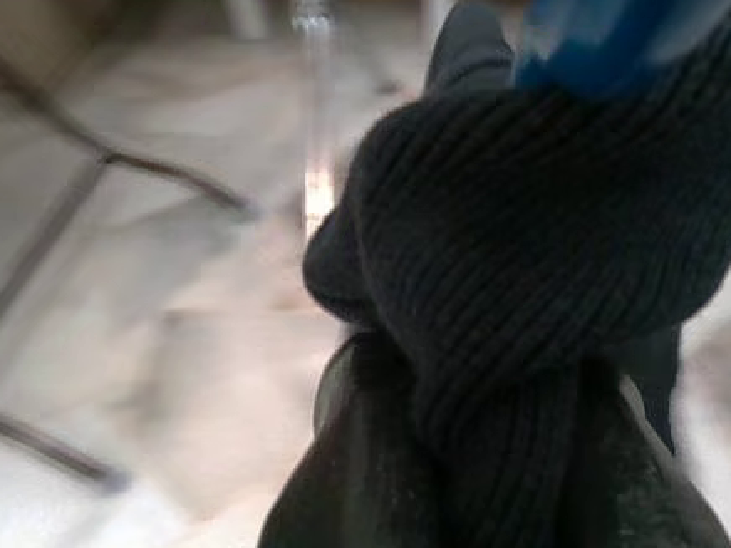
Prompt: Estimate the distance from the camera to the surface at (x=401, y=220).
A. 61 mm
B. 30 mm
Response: A. 61 mm

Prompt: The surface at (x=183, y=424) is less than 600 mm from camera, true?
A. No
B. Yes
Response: A. No

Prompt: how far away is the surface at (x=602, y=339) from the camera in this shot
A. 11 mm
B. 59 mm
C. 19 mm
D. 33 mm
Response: B. 59 mm

